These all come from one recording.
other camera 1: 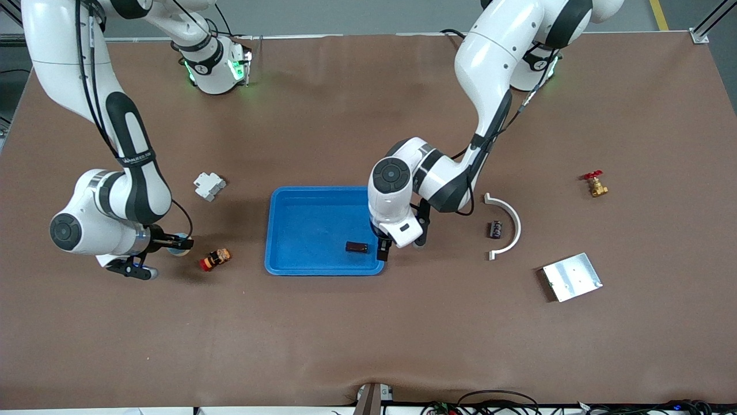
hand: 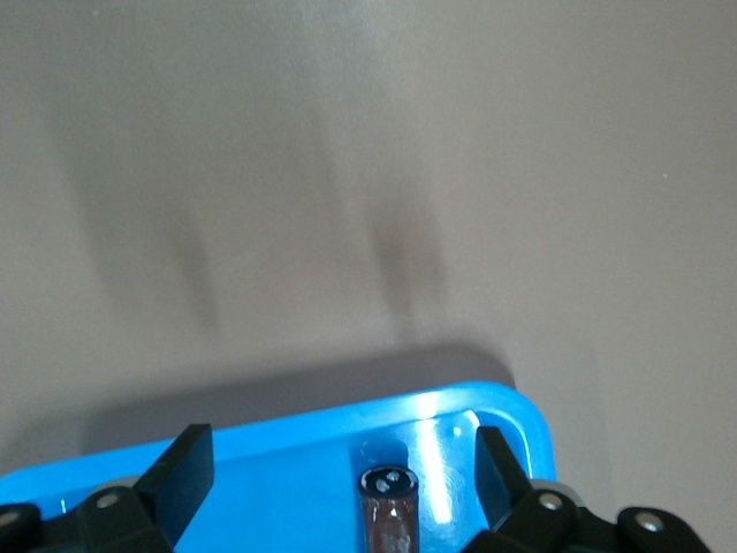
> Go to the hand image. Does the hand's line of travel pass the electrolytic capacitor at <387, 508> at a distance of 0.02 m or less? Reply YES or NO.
NO
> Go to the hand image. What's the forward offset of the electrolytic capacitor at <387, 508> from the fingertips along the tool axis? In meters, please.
0.034 m
